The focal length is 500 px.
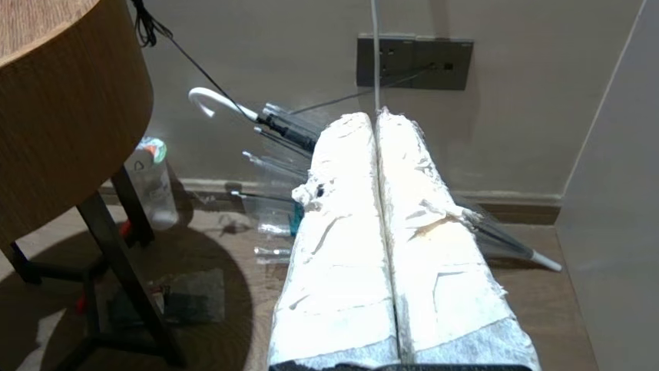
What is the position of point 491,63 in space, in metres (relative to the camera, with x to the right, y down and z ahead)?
(0.249, -0.189, 0.754)

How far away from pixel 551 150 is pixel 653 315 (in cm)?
32.9

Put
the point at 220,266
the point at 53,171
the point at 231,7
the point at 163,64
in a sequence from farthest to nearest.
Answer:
the point at 220,266 → the point at 163,64 → the point at 231,7 → the point at 53,171

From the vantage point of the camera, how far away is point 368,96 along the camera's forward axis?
2.680ft

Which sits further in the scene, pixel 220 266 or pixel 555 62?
pixel 220 266

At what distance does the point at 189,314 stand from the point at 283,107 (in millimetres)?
396

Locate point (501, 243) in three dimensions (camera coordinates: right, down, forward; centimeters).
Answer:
(30.9, 10.3, 89.4)

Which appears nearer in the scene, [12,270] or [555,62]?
[555,62]

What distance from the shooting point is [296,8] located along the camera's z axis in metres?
0.709

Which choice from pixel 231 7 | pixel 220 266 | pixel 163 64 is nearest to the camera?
pixel 231 7

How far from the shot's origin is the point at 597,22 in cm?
69.1

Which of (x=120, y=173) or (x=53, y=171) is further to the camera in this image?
(x=120, y=173)

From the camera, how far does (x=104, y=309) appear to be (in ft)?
2.854

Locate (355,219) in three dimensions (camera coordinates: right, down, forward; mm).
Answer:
(4, 6, 83)

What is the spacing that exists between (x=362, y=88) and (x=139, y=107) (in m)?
0.392

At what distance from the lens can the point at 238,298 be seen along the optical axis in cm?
90.2

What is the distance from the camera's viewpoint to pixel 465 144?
0.883m

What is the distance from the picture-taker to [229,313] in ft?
2.883

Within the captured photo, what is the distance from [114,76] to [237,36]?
12.48 inches

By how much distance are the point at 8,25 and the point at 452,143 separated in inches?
26.91

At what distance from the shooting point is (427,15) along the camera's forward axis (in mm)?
706

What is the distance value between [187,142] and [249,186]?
153mm

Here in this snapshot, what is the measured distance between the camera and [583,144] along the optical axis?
857 millimetres
